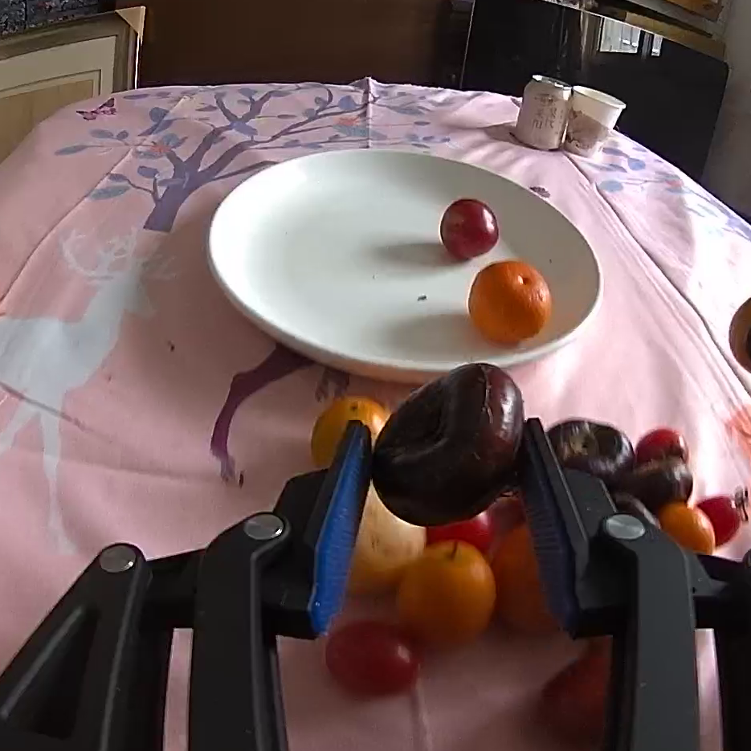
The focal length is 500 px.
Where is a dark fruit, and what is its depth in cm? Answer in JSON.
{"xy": [446, 449], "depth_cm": 10.6}
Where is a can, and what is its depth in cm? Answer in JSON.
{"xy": [544, 104], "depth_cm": 58.0}
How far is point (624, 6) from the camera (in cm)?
133.4
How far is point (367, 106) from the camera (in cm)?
60.8
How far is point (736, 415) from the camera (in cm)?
27.6
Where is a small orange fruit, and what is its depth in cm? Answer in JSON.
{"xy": [509, 304], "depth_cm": 26.3}
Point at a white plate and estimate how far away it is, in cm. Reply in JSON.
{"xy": [326, 250], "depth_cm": 33.0}
